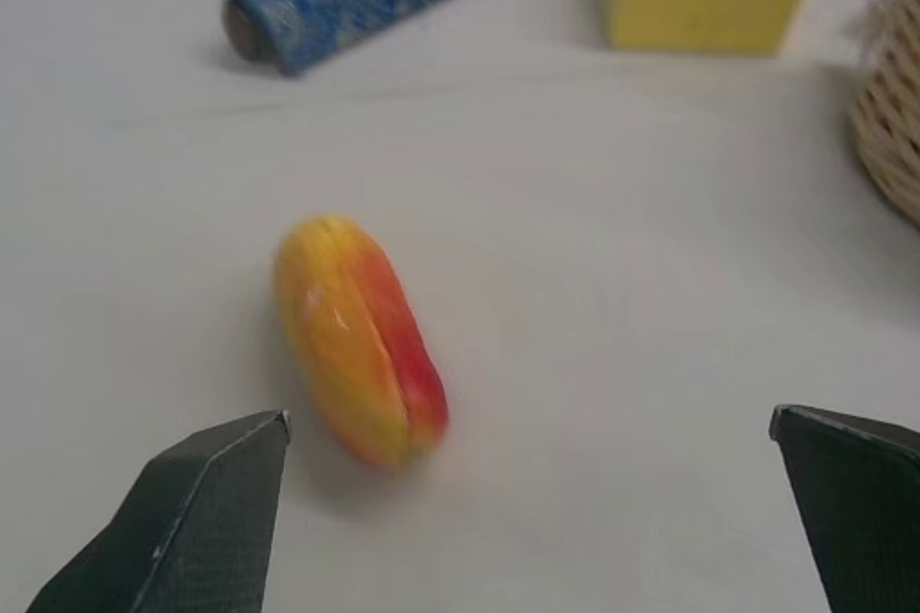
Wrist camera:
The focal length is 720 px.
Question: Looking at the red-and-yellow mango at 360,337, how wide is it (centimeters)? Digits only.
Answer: 4.3

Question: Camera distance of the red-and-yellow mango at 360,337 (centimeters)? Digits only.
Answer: 23.9

